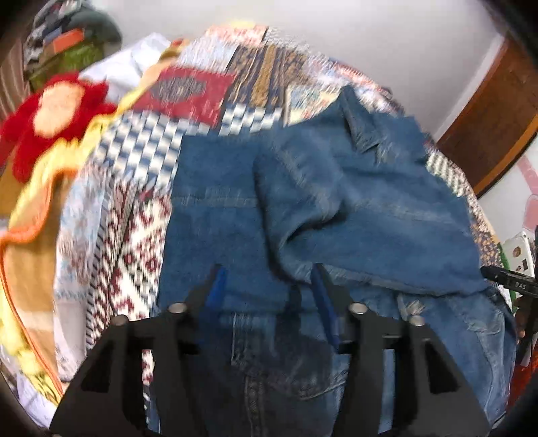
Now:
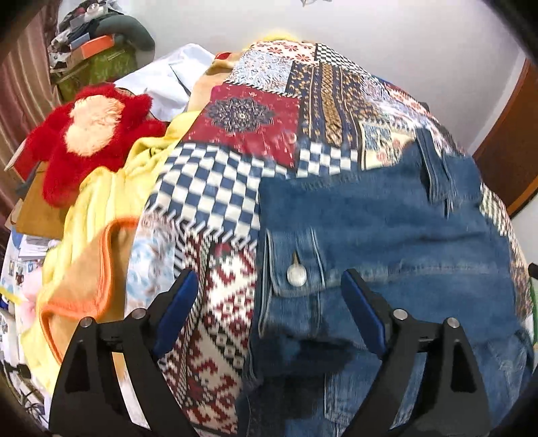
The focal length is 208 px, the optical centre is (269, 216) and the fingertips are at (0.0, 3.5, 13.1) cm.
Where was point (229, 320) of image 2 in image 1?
[146, 259]
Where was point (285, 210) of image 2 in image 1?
[200, 156]
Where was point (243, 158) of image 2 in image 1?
[171, 119]
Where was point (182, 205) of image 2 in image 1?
[115, 159]
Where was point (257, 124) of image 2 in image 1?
[190, 95]
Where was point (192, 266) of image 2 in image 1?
[116, 208]
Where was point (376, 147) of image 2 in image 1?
[302, 106]
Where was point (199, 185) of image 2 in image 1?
[130, 142]
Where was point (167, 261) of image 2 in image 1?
[96, 200]
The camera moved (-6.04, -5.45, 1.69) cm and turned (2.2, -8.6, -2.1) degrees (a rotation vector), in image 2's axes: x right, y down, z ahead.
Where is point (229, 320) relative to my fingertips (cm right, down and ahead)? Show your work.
Match in image 1: (146, 259)
Lens distortion: too large to triangulate
Estimated depth ≈ 17.9 cm
Right of the camera ≈ -3.8 cm
Down from the camera ≈ 10.1 cm
Offset = (right, down, depth) - fingertips = (-3.8, 10.1, 17.9) - (0.0, 3.5, 13.1) = (-3.8, 6.6, 4.8) cm
Is that point where the fingertips would close? no
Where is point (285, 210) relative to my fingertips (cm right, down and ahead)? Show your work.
Match in image 1: (200, 156)
Lens distortion: too large to triangulate
Estimated depth ≈ 21.9 cm
Right of the camera = (x - centre x) × depth / focal length = (285 - 269) × 21.9 / 208 = 1.7 cm
Down from the camera = (y - centre y) × depth / focal length = (210 - 216) × 21.9 / 208 = -0.6 cm
Offset = (right, down, depth) - fingertips = (1.7, -0.6, 21.9) - (0.0, 3.5, 13.1) = (1.7, -4.1, 8.8) cm
Is that point where the fingertips would close? no
